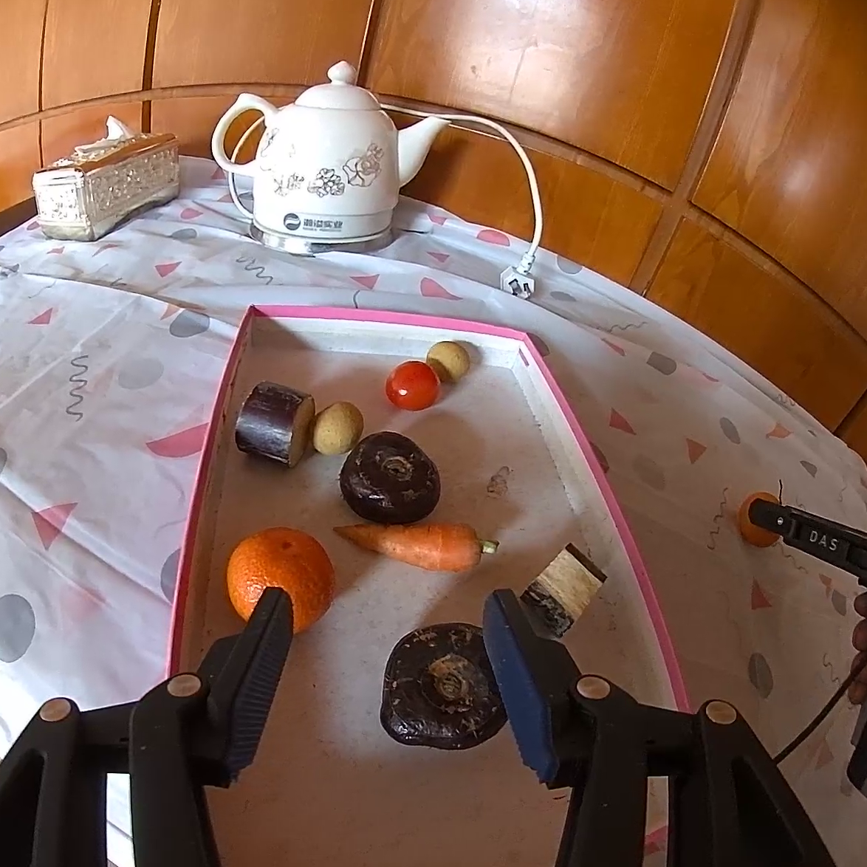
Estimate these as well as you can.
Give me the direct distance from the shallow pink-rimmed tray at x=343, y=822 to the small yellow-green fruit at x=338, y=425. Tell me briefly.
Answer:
Looks like 163 mm.
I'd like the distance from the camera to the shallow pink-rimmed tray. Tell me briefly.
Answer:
119 mm from the camera.
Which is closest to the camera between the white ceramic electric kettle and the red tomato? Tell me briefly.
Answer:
The red tomato, I think.
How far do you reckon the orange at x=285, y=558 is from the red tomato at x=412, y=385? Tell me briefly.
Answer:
Somewhere around 131 mm.
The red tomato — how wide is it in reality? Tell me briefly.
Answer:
Something like 29 mm.
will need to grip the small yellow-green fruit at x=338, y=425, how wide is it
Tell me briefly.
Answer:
About 23 mm, judging by the image.
